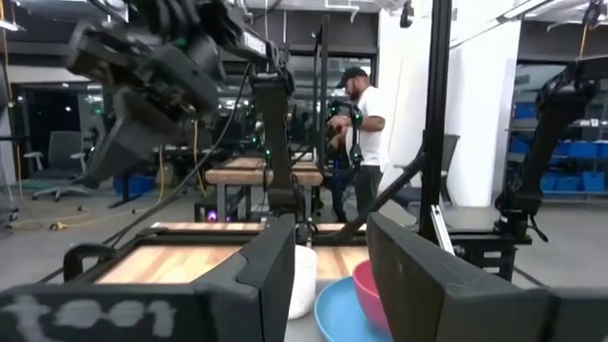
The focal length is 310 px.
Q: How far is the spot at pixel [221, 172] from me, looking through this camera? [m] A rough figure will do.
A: 2.1
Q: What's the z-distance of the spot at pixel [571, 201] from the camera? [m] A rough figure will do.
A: 4.7
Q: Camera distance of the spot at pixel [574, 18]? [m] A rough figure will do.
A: 4.5
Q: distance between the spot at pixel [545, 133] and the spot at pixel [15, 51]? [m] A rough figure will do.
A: 5.9
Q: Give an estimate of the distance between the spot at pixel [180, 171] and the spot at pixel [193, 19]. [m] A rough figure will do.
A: 4.4
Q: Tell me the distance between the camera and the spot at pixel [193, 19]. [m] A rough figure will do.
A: 0.3
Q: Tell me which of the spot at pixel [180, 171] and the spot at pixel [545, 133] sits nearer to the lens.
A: spot at pixel [545, 133]
